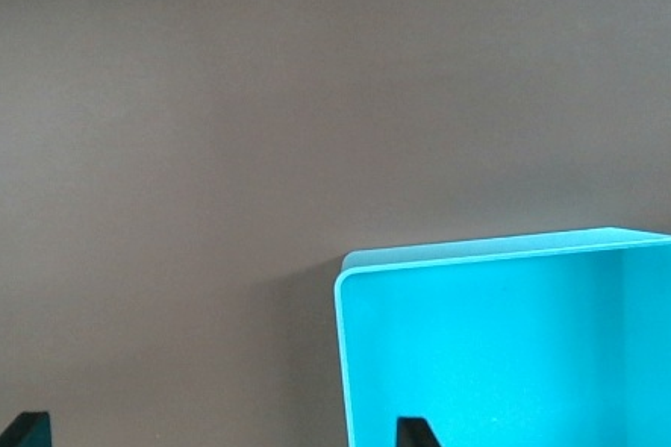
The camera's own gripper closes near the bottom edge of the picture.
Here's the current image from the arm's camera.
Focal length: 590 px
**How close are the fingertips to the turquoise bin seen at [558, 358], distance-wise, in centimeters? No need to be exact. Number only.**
39

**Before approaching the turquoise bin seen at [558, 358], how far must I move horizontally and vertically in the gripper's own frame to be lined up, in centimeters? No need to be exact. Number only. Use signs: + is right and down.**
[25, 9]

